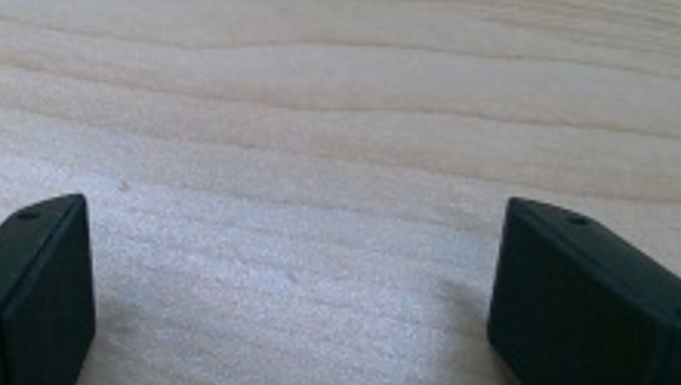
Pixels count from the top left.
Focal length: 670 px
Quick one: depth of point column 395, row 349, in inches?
4.2in
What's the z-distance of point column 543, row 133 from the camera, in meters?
0.134m
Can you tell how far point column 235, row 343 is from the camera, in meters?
0.103m
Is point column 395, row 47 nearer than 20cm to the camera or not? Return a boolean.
true
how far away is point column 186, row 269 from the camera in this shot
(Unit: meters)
0.108m
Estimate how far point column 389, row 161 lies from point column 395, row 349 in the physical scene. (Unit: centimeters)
3.6cm
